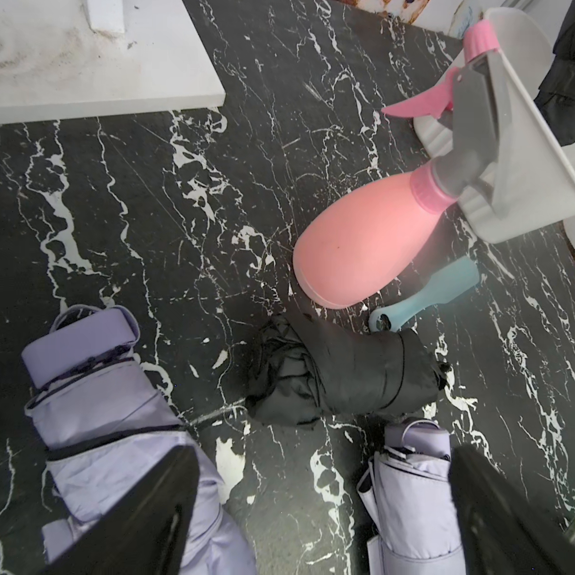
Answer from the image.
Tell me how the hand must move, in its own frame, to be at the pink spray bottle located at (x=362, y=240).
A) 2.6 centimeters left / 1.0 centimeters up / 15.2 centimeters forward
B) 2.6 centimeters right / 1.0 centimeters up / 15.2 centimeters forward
B) 2.6 centimeters right / 1.0 centimeters up / 15.2 centimeters forward
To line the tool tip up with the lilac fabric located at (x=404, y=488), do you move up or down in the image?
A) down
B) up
A) down
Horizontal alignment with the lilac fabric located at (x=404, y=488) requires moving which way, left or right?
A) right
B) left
A) right
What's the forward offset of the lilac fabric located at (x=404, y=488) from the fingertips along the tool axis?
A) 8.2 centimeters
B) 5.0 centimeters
A) 8.2 centimeters
